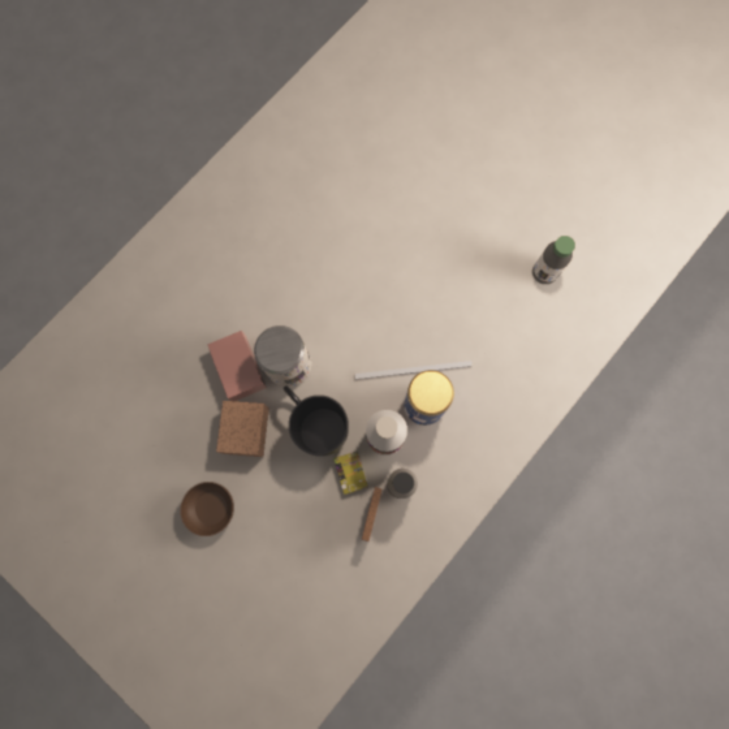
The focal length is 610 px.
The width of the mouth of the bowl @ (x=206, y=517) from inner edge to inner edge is 8 centimetres.
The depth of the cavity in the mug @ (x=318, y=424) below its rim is 8 centimetres.
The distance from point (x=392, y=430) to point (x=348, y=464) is 14 centimetres.
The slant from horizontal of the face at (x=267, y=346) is 0 deg.
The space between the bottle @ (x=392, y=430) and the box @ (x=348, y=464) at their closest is 2 centimetres.
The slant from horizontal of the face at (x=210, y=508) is 0 deg.
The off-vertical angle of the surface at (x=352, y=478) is 90 deg.
